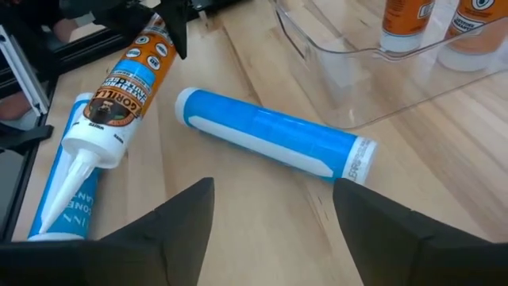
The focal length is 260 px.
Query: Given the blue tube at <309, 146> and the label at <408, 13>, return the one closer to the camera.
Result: The blue tube.
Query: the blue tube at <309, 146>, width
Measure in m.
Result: Approx. 0.043 m.
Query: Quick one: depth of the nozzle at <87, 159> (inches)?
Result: Approx. 8.8 in.
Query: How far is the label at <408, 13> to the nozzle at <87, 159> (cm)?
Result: Approx. 35.5 cm.
